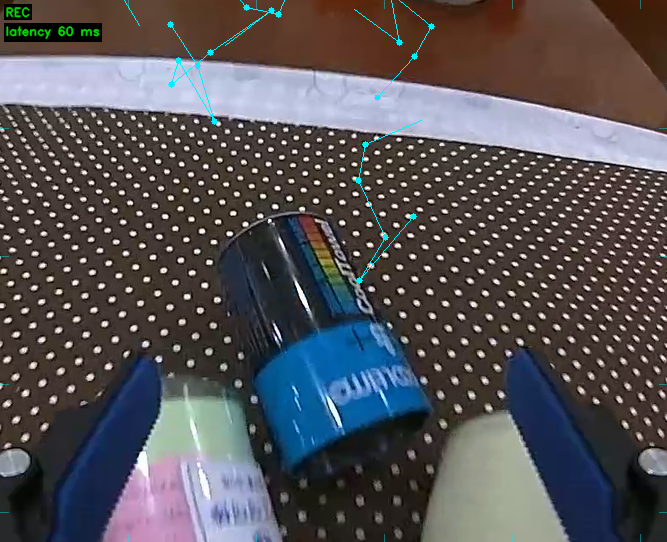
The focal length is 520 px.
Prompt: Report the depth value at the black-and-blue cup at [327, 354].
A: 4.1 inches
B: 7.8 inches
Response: B

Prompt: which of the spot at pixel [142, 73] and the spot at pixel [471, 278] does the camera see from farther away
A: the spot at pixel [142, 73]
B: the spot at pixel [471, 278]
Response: A

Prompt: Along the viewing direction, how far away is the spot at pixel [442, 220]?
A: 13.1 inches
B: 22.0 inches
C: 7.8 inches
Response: A

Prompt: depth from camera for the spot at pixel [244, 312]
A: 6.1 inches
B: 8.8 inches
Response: B

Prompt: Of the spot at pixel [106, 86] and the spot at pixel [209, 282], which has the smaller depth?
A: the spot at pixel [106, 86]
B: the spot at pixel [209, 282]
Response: B

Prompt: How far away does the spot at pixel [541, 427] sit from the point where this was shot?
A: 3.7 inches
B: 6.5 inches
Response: A

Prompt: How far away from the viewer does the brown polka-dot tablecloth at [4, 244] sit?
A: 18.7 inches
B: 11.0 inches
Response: B

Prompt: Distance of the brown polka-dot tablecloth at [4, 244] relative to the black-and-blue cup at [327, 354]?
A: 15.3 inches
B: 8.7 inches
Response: B

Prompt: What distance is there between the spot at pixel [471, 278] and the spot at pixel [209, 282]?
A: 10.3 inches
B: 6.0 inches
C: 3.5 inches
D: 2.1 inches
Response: B

